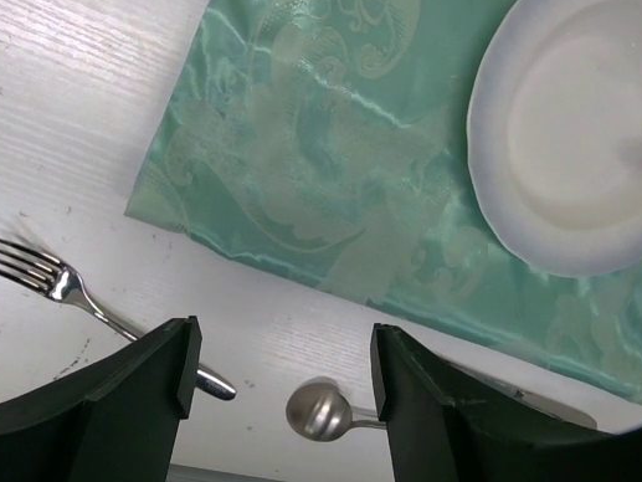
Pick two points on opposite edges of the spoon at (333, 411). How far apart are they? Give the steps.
Actual size ≈ 4.5 cm
Edge pixels: (327, 383), (339, 437)
Size in the image = √((339 - 327)² + (437 - 383)²) = 55 px
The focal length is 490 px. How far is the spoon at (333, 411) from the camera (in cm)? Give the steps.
Depth = focal length · actual size / size in the image = 490 · 4.5 / 55 = 40.1 cm
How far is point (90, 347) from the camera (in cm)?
32.7
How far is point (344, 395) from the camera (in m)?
0.391
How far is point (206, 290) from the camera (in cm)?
33.0
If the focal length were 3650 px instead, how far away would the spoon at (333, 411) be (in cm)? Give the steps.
Depth = focal length · actual size / size in the image = 3650 · 4.5 / 55 = 298.6 cm
